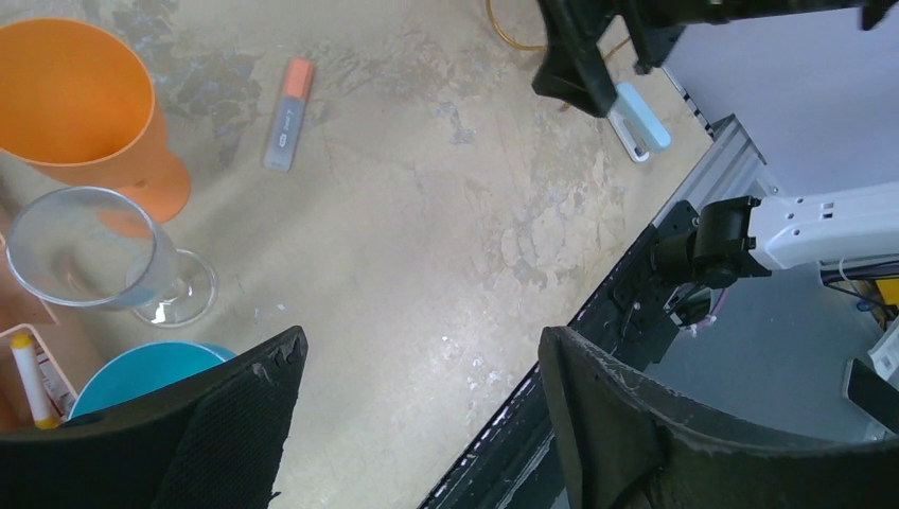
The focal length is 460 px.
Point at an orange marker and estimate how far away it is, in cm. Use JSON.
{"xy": [298, 79], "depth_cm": 44.2}
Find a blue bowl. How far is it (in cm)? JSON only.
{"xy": [154, 365], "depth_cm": 25.0}
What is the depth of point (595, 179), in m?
0.591
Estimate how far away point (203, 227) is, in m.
0.405
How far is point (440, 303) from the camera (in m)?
0.482
